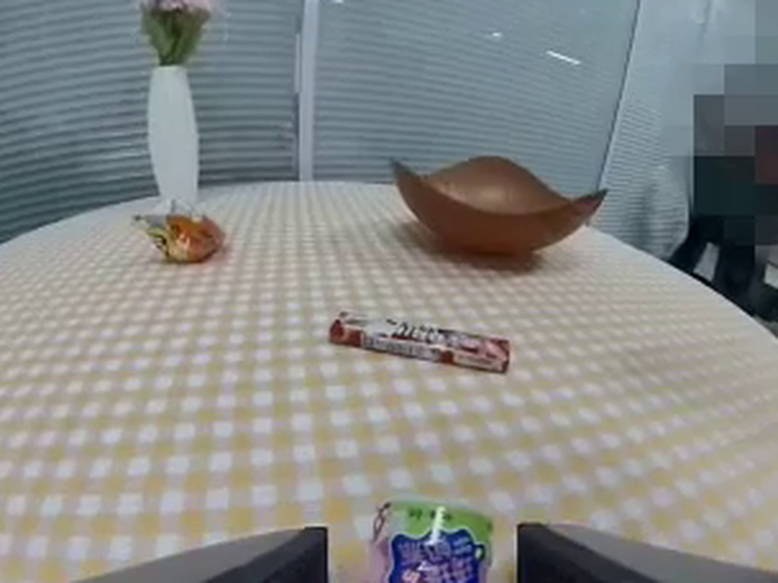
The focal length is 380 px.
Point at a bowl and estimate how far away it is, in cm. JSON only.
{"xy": [492, 221], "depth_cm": 34.3}
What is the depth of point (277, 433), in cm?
17.7
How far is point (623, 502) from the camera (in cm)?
16.3
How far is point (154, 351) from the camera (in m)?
0.217
